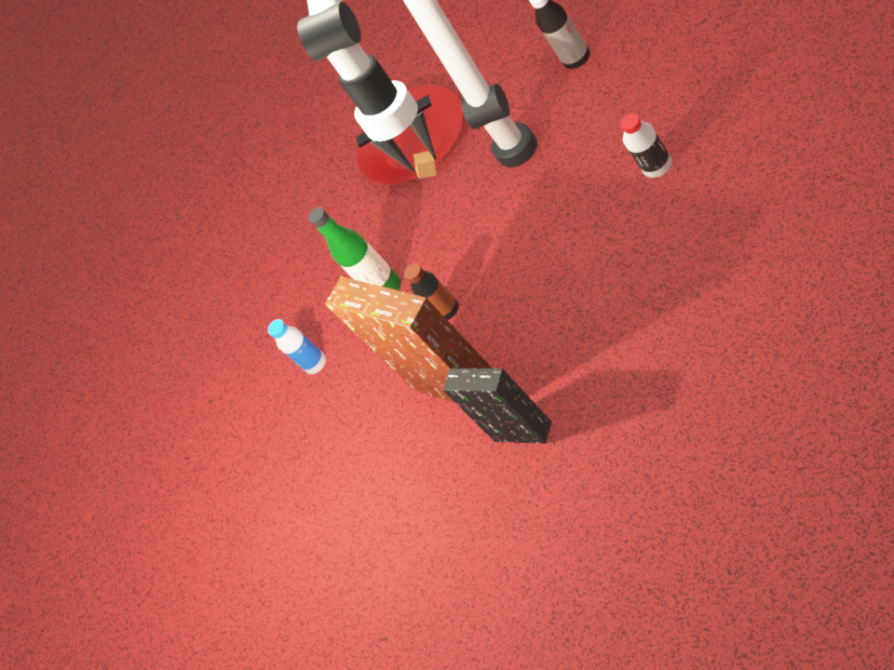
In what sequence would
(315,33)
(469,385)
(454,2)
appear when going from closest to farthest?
(315,33), (469,385), (454,2)

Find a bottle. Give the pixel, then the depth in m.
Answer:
(297, 347), 2.506 m

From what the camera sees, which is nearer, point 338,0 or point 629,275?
point 338,0

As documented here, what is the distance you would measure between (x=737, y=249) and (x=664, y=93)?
1.231ft

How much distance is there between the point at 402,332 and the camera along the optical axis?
7.098 feet

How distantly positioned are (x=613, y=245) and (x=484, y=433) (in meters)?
0.372

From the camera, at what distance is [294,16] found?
3.130 m

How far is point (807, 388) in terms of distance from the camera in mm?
2081

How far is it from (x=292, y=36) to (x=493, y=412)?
1.230 metres

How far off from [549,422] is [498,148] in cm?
56.3

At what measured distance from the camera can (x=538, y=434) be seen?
2.229 meters

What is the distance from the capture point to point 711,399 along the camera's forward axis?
2147 mm

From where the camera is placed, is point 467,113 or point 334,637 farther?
point 467,113

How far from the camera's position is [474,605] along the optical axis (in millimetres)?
2164

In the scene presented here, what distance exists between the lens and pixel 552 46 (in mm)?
2600

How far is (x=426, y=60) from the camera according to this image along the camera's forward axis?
284.7 centimetres

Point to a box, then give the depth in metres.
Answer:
(404, 333), 2.163 metres

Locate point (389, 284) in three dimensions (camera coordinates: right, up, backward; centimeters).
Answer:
(-9.9, 8.7, -254.5)

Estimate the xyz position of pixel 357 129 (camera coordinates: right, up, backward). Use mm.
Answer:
(-173, 395, -2842)
